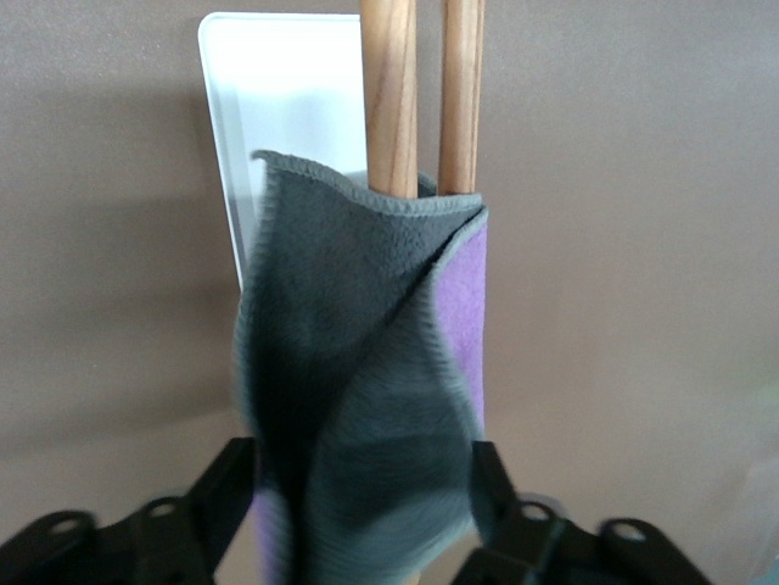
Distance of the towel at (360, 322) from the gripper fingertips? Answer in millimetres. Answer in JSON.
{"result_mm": 55}

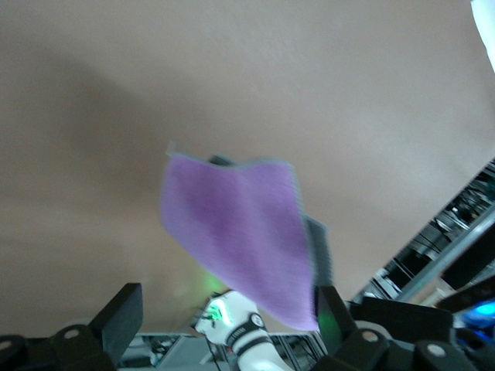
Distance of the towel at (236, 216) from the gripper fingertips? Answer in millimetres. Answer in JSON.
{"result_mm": 60}

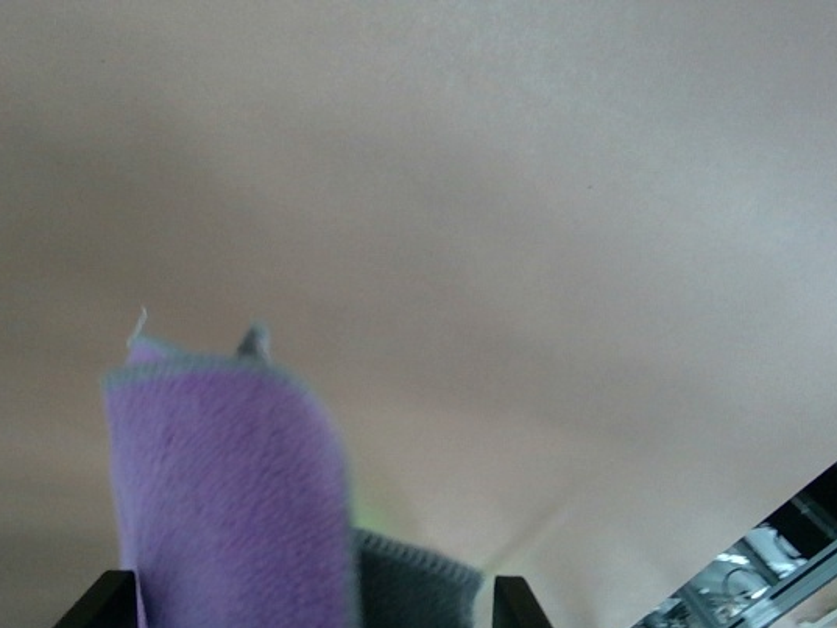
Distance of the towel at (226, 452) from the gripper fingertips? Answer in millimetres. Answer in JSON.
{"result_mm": 58}

